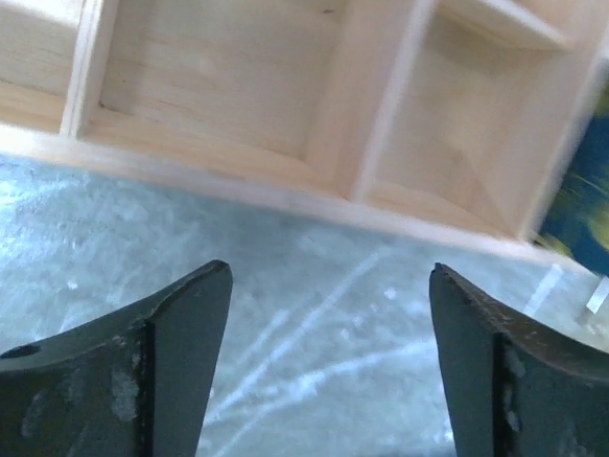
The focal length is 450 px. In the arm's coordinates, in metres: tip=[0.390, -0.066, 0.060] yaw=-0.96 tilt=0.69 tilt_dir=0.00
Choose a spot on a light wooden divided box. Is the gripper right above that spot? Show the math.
Light wooden divided box: pixel (365, 94)
Spot straight below the gripper: (284, 225)
Offset right in the image ~ 0.016 m
Offset up in the image ~ 0.055 m
Image right, in the arm's axes = (cos(yaw), sin(yaw)) = (cos(-0.96), sin(-0.96)) = (0.574, -0.819)
Image up, in the arm's axes = (-sin(yaw), cos(yaw)) = (0.819, 0.574)
Move = offset right * image right + offset up * image up = 0.016 * (0.574, -0.819) + 0.055 * (0.819, 0.574) = (0.054, 0.018) m
Goal = tip + move = (0.390, -0.066) + (0.054, 0.018) = (0.444, -0.048) m
Distance to move = sqrt(0.054**2 + 0.018**2) = 0.057 m
Lined up (within 0.02 m)? 0.057 >= 0.02, so no
